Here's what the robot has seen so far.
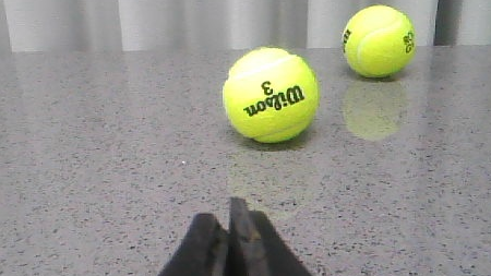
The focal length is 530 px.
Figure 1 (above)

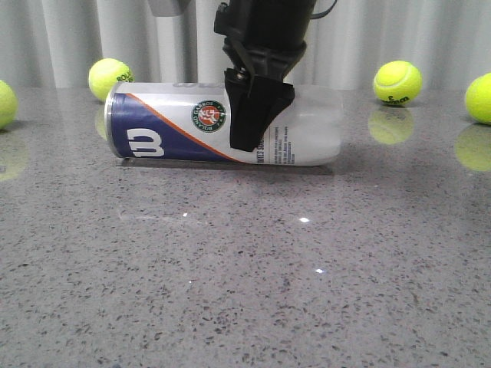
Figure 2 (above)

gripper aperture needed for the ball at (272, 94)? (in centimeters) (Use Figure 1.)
7.0 centimeters
